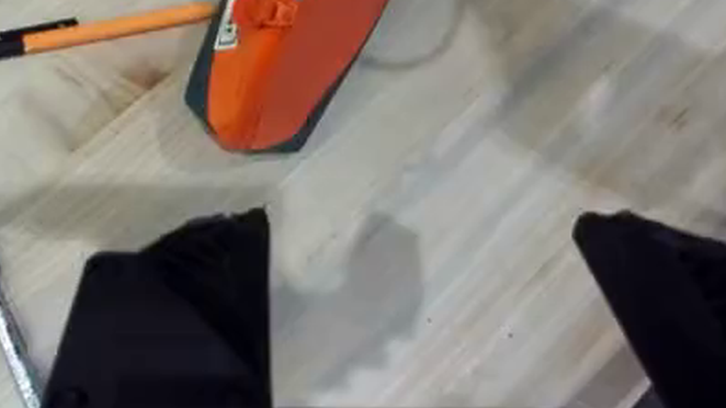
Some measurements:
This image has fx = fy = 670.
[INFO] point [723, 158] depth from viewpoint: 0.513 metres
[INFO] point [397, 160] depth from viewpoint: 0.430 metres
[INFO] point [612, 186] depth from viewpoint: 0.481 metres
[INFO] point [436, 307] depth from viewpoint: 0.433 metres
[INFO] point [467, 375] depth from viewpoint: 0.438 metres
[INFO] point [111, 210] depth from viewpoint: 0.369 metres
